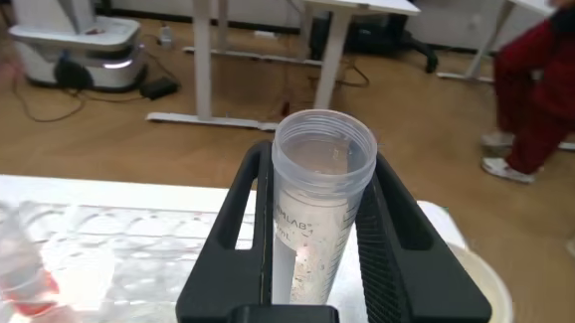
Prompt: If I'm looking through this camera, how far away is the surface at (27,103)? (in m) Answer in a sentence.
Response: Relative to the camera, the surface at (27,103) sits at a depth of 1.658 m.

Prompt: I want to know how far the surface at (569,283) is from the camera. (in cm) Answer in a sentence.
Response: From the lens, the surface at (569,283) is about 123.1 cm away.

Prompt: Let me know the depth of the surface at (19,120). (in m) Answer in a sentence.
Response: The surface at (19,120) lies at roughly 1.551 m from the camera.

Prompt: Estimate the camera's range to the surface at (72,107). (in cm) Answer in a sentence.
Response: The depth of the surface at (72,107) is 168.5 cm.

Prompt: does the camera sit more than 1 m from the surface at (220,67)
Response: Yep

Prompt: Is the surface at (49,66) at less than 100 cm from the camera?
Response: Nope

